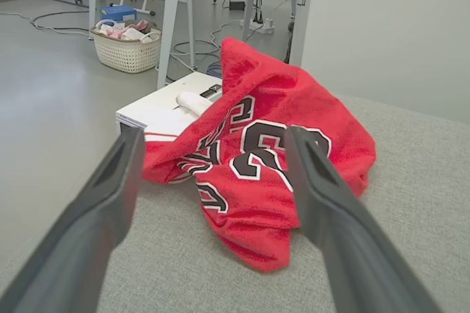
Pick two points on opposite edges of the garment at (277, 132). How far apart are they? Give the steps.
True size ≈ 15.5 cm
Endpoints: (205, 216), (319, 85)
Size in the image = √((319 − 205)² + (216 − 85)²) = 174 px
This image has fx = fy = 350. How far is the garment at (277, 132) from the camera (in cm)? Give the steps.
Distance = focal length × true size / size in the image = 350 × 15.5 / 174 = 31.2 cm
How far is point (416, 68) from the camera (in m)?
0.67
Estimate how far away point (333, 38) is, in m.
0.75
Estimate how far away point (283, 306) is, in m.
0.24
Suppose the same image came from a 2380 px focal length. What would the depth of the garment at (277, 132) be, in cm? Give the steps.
Distance = focal length × true size / size in the image = 2380 × 15.5 / 174 = 212.0 cm
